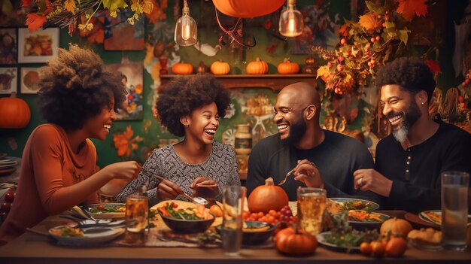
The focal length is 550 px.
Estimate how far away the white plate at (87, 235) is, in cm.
217.2
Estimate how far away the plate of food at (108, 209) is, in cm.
275.7
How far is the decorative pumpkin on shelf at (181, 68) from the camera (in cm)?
619.9
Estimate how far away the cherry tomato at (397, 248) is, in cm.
202.5
